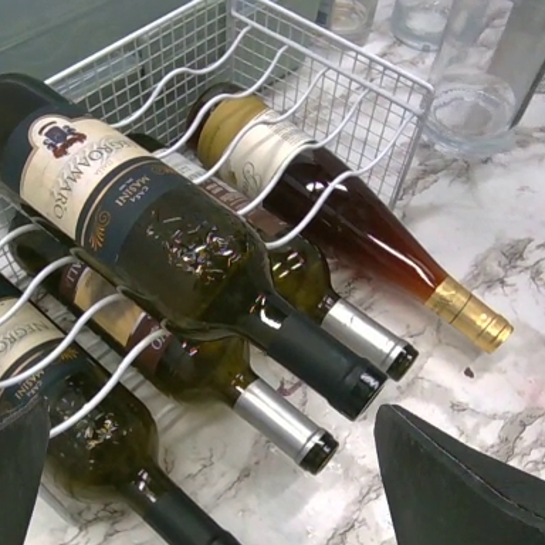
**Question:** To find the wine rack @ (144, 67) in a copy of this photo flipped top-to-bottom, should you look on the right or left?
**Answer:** left

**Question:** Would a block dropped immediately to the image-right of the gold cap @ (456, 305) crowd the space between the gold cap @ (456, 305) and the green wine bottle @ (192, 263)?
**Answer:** no

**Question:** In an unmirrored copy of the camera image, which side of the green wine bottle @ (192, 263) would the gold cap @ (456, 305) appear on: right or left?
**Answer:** right

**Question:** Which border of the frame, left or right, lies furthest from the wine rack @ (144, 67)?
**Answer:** right

